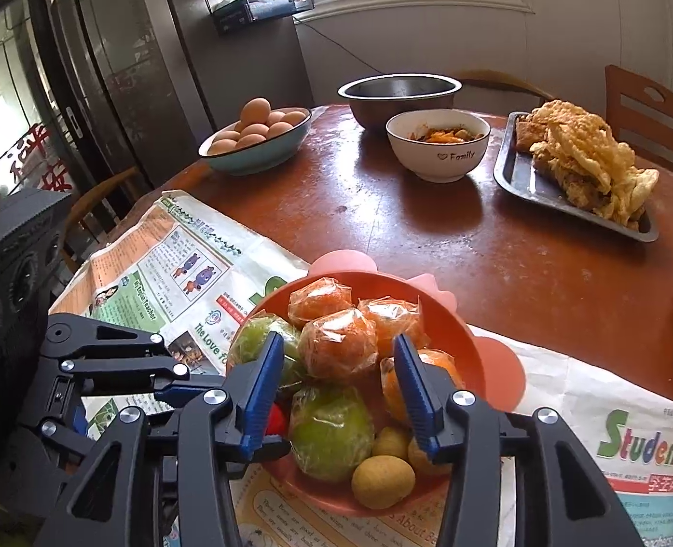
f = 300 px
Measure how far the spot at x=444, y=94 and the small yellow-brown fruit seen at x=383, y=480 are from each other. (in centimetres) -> 40.2cm
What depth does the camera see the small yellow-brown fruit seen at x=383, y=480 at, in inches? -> 3.9in
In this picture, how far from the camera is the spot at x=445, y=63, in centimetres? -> 82.2cm
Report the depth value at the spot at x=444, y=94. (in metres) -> 0.315m
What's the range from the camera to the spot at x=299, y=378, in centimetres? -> 14.6cm
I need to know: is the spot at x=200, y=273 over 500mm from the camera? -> no
